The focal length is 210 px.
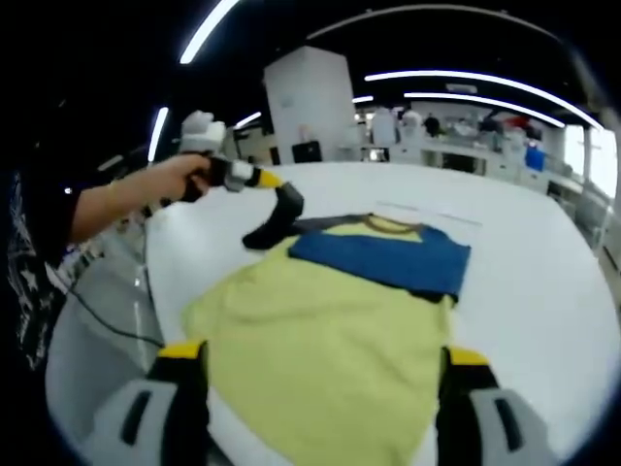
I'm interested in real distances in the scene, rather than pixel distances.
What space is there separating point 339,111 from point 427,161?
1543 mm

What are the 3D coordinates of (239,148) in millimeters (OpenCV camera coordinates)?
(-2325, -3009, 4981)

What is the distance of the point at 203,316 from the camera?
0.265 meters

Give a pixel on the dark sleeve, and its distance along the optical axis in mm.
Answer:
(314, 224), 461 mm

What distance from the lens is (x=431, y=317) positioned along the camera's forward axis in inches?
8.13

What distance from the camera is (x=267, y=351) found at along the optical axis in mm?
208

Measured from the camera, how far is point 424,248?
1.047 ft

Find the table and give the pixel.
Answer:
[543, 291]

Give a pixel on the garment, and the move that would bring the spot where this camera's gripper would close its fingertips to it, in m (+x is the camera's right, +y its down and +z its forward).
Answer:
(320, 340), offset (-0.011, 0.042, 0.086)

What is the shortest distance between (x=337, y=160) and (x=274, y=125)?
1.185m

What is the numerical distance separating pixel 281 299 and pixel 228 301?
8.9cm

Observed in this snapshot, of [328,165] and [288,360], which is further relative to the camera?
[328,165]

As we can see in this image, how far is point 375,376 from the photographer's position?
0.166 m

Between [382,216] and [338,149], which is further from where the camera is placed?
[338,149]

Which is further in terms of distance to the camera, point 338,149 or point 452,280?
point 338,149

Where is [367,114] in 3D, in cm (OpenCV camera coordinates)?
(136.9, -403.3, 482.9)

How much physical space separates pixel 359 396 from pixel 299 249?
0.271 m

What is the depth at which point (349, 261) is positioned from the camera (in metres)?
0.322

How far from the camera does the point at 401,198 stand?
541mm

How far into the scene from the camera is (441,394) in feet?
0.207
